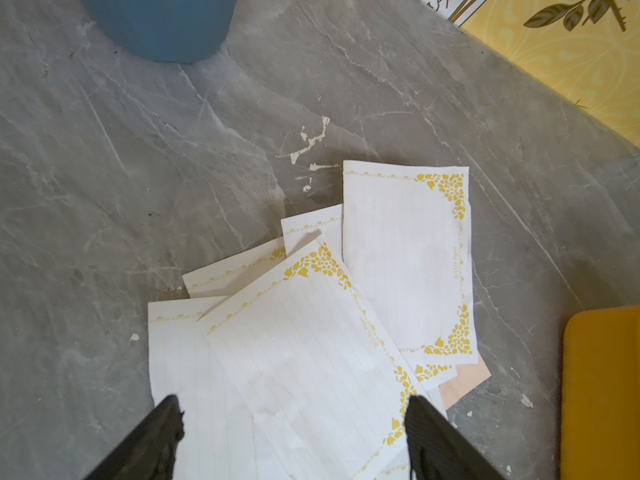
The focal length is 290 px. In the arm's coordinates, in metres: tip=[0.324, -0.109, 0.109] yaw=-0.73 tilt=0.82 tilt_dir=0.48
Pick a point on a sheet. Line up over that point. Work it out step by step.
Sheet: pixel (406, 220)
Where the gripper would land: (238, 376)
Error right in the image ≈ 0.122 m
Error up in the image ≈ 0.104 m
Image right, in the arm's axes = (cos(yaw), sin(yaw)) = (cos(-0.73), sin(-0.73)) = (0.745, -0.667)
Image up, in the arm's axes = (-sin(yaw), cos(yaw)) = (0.667, 0.745)
Move = error right × image right + error up × image up = 0.122 × (0.745, -0.667) + 0.104 × (0.667, 0.745) = (0.160, -0.004) m
Target = tip + move = (0.324, -0.109) + (0.160, -0.004) = (0.484, -0.113) m
Length of the move = √(0.160² + (-0.004)²) = 0.160 m
Lined up already (within 0.02 m)? 0.160 ≥ 0.02, so no
